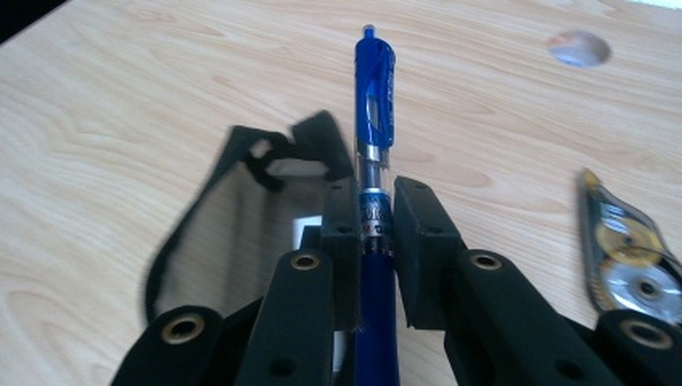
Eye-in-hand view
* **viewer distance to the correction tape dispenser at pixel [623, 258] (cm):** 19
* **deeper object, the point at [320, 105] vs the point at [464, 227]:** point at [320, 105]
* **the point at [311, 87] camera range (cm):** 31
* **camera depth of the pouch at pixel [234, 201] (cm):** 25
